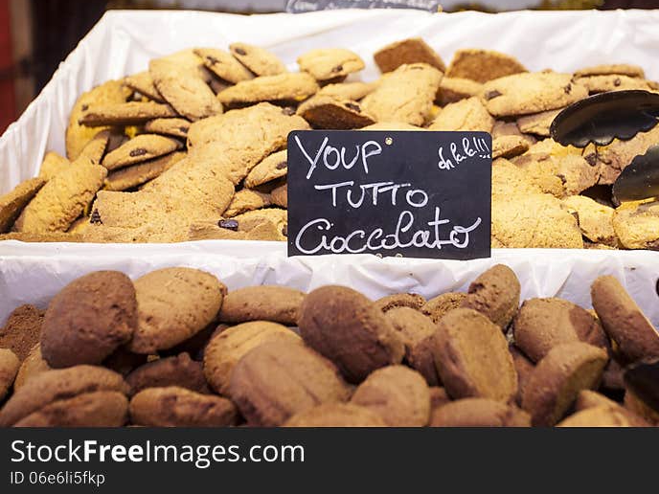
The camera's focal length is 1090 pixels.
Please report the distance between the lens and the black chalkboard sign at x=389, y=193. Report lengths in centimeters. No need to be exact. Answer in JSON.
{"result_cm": 55}
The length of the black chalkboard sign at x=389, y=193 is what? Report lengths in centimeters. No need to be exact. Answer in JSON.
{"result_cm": 10}
